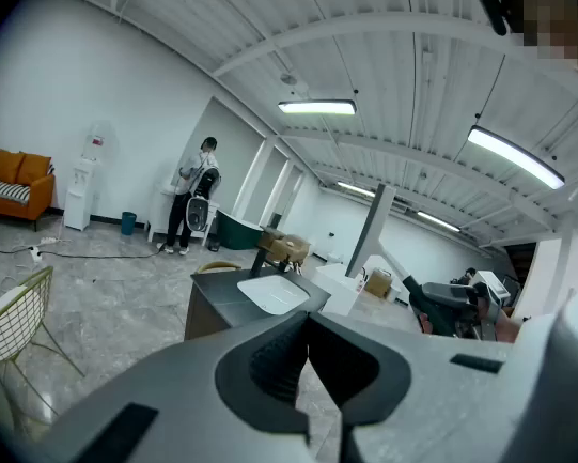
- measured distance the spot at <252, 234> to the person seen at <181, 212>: 1.6 meters
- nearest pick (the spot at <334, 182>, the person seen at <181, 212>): the person seen at <181, 212>
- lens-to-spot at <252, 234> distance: 3.3 meters
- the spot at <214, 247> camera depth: 2.6 meters
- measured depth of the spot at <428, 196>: 2.9 meters
